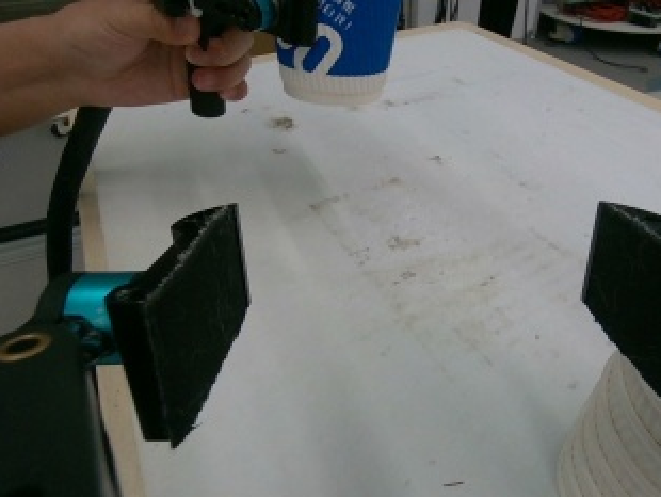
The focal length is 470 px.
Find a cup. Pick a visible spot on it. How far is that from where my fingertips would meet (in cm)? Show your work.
Where the fingertips would meet: at (415, 282), depth: about 11.2 cm
Cup: at (333, 69), depth: about 23.3 cm
Forward = object depth - fingertip depth = 23.3 - 11.2 = 12.1 cm
Right of the fingertips: about -3.2 cm
Down from the fingertips: about -10.0 cm
Total distance = sqrt(forward^2 + right^2 + down^2) = sqrt(12.1^2 + (-3.2)^2 + (-10.0)^2) = 16.0 cm
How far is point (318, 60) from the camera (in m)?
0.230
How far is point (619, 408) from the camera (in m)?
0.145
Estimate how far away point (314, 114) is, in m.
0.463
